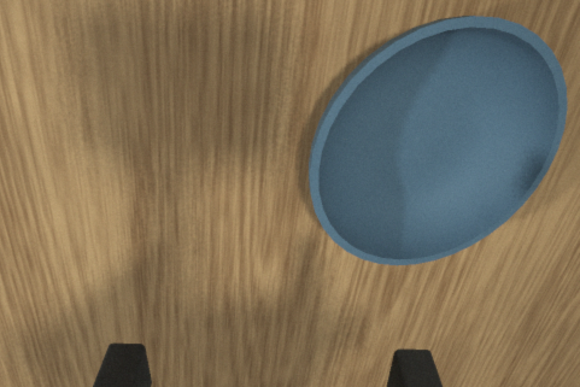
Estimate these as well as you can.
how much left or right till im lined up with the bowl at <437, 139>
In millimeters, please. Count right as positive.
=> 62
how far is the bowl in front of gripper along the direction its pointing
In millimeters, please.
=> 107
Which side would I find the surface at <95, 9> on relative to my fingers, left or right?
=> left
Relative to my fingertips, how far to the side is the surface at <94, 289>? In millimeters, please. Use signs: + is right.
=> -73
